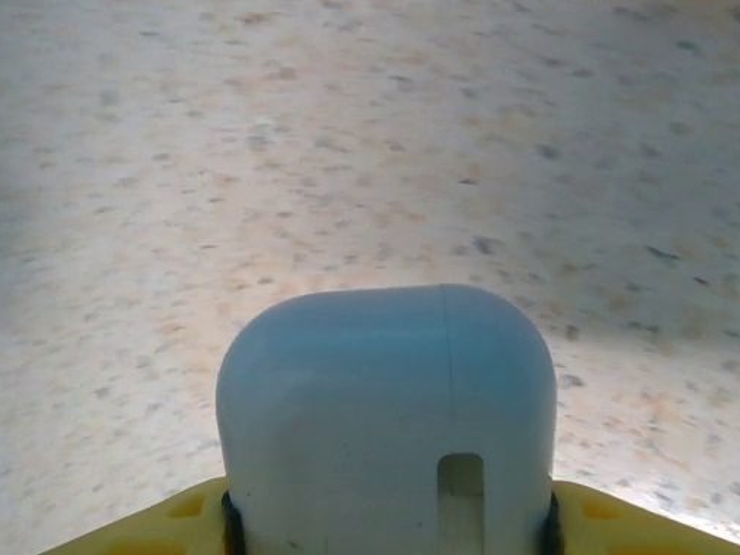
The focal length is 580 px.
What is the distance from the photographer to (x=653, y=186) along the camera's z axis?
122mm

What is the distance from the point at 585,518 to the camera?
7.4cm

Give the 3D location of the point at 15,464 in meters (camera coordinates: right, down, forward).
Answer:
(-0.152, 0.080, 0.247)

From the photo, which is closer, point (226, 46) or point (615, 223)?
point (615, 223)

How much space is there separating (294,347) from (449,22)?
0.336 feet

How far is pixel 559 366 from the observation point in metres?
0.14

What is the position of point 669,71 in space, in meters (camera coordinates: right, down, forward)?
(0.062, -0.043, 0.119)

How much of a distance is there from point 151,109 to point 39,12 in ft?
0.20

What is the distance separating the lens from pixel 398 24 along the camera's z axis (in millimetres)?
145

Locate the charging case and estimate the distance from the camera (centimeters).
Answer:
[387,414], 6.6 centimeters

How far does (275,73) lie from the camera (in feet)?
0.54

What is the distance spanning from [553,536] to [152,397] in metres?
0.16

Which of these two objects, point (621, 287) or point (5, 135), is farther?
point (5, 135)

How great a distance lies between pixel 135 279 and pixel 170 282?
1.6 cm

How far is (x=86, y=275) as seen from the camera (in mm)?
211

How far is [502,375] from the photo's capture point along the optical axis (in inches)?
2.60

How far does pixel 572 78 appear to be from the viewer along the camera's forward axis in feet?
0.42

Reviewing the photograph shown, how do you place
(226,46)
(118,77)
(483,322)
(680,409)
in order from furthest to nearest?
(118,77), (226,46), (680,409), (483,322)
